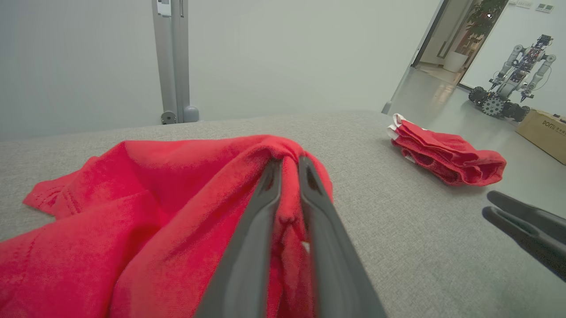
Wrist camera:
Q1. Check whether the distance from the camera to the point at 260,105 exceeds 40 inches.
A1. no

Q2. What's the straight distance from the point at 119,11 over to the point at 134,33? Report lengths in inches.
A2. 1.8 inches

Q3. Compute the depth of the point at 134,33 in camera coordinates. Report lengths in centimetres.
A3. 44.2 centimetres

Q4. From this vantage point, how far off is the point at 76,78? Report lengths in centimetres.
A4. 43.6 centimetres

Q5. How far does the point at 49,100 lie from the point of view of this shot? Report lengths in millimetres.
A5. 432 millimetres

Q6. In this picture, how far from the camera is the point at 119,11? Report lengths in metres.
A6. 0.406 metres

